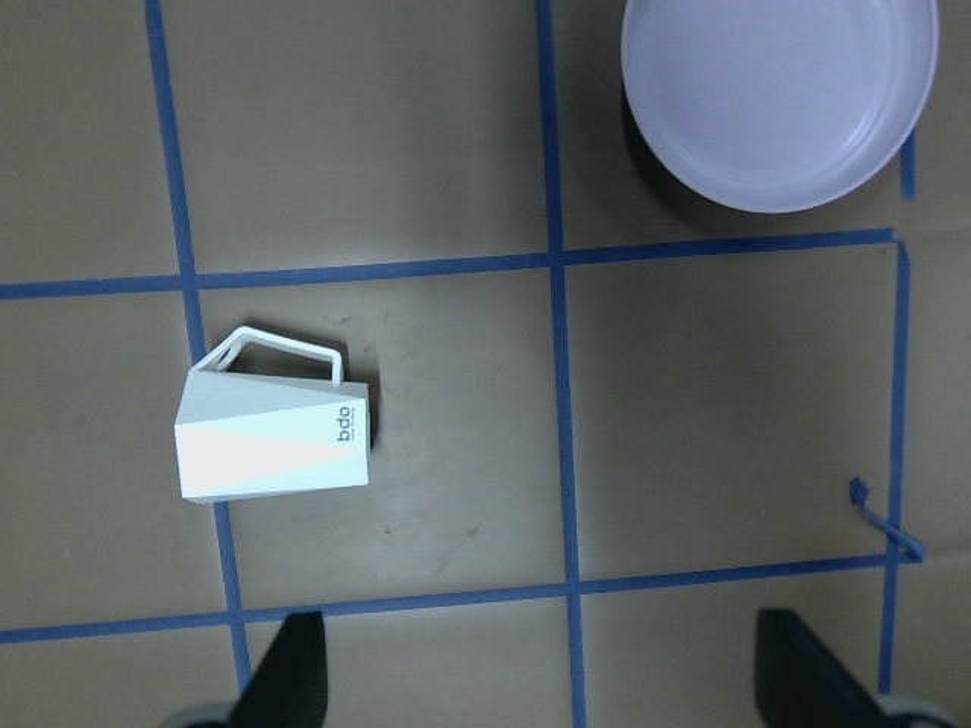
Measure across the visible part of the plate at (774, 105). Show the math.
True size ≈ 18.9 cm
Edges: (631, 106), (923, 106)
Size in the image = 923 − 631 = 292 px
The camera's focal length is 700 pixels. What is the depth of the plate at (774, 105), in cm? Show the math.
Depth = focal length × true size / size in the image = 700 × 18.9 / 292 = 45.3 cm
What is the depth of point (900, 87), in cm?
44.8
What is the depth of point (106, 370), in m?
0.447
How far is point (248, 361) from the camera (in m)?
0.454
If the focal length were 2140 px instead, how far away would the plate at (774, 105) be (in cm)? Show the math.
Depth = focal length × true size / size in the image = 2140 × 18.9 / 292 = 138.5 cm
